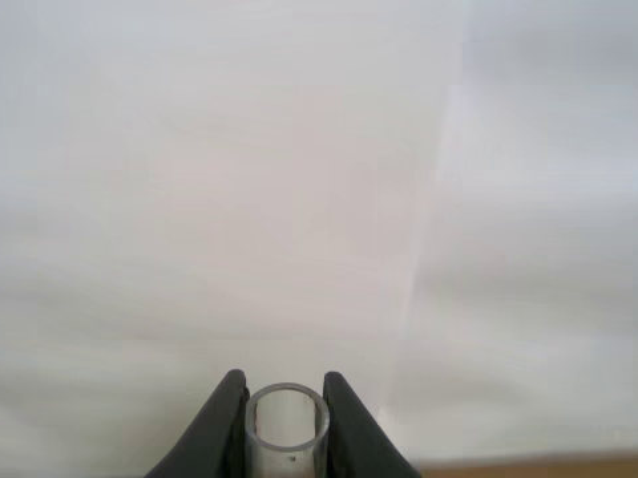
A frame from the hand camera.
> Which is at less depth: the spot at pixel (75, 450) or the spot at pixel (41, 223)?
spot at pixel (41, 223)
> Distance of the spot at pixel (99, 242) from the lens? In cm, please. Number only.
22.7
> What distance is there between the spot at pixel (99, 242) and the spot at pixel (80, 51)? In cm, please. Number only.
9.7
